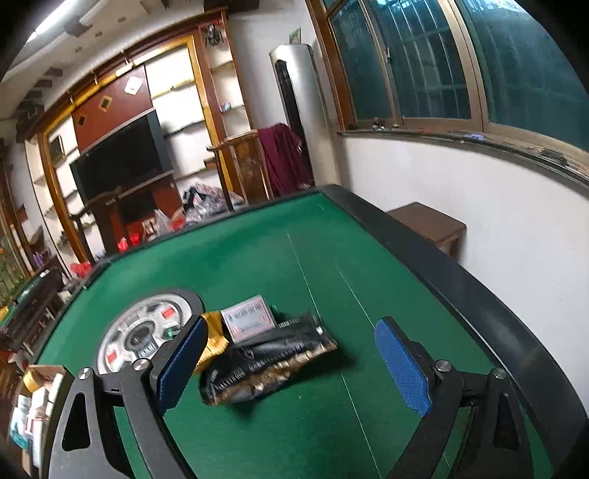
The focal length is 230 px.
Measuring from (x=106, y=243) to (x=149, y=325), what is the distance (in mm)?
1019

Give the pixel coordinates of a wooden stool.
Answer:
[427,225]

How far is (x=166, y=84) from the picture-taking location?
154.6 centimetres

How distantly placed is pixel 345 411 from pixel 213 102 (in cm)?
231.7

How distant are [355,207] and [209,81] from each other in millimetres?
2078

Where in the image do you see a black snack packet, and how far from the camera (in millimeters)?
[269,361], 185 millimeters

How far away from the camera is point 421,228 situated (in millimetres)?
894

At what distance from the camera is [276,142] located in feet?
3.60

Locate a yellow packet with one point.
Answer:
[214,332]

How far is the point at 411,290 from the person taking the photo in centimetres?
25.5

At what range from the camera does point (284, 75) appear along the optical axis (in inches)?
56.86

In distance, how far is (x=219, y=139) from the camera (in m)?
1.87

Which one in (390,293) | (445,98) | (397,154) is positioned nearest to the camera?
(390,293)

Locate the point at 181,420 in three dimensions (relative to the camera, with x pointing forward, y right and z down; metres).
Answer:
(0.165, -0.112, 0.169)

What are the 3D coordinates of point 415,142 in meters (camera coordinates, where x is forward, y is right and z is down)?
(1.006, 0.686, -0.619)

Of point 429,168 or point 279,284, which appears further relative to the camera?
point 429,168

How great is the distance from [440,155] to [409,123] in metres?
0.40

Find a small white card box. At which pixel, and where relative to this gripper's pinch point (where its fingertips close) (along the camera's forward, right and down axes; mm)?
[249,319], offset (96, -44, 31)

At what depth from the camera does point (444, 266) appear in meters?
0.26

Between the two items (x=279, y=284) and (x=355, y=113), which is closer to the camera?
(x=279, y=284)

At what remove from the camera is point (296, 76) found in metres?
1.41
